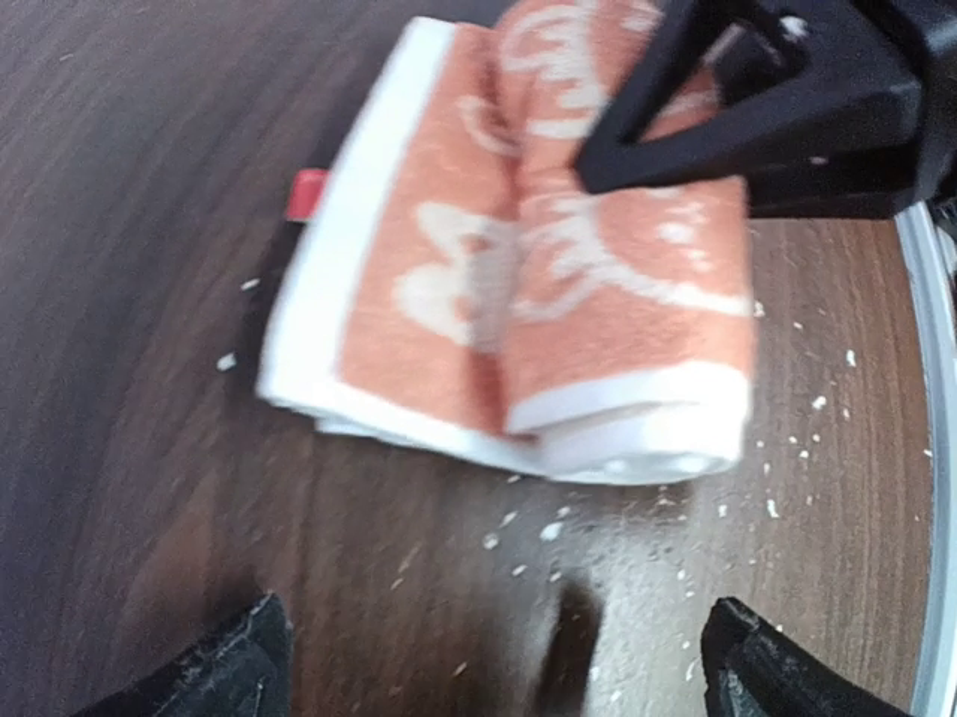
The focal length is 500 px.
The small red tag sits 11.9 cm from the gripper's fingertips.
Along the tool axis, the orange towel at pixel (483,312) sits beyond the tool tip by 4.5 cm.
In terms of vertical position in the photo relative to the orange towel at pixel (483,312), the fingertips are further down.
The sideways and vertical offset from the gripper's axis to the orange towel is 0.3 cm left and 5.3 cm up.
